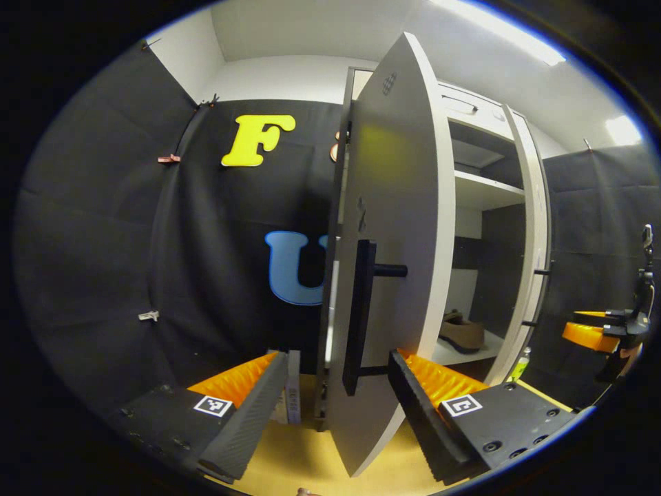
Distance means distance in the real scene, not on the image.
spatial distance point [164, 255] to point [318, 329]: 796 mm.
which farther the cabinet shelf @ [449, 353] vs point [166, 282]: Point [166, 282].
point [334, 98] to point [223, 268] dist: 1130 mm.
